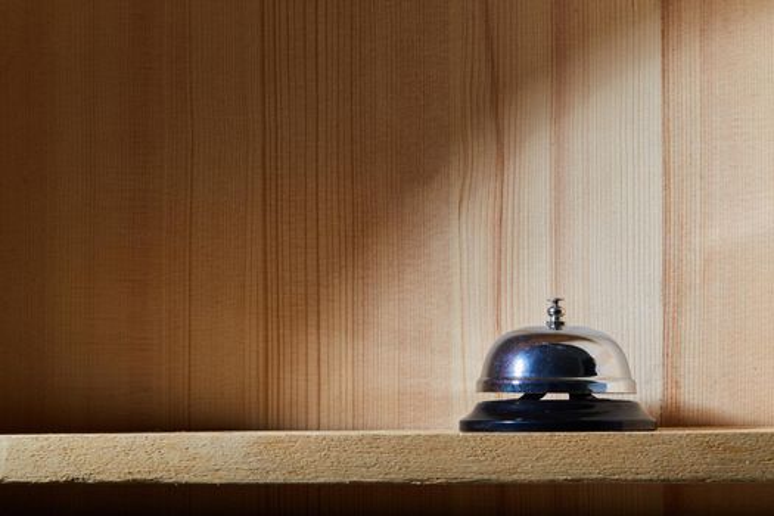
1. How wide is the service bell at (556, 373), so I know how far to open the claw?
6.8 centimeters, roughly.
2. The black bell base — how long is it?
About 8.3 centimeters.
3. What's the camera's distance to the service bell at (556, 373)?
I'd say 84.8 centimeters.
